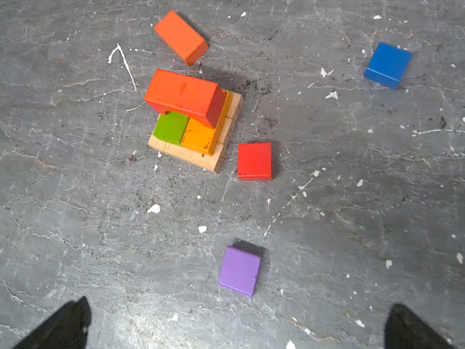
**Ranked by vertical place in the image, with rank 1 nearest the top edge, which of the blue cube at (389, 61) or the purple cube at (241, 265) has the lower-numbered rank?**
the blue cube

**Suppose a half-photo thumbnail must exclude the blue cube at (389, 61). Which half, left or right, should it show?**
left

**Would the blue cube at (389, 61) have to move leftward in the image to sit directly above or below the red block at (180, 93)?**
yes

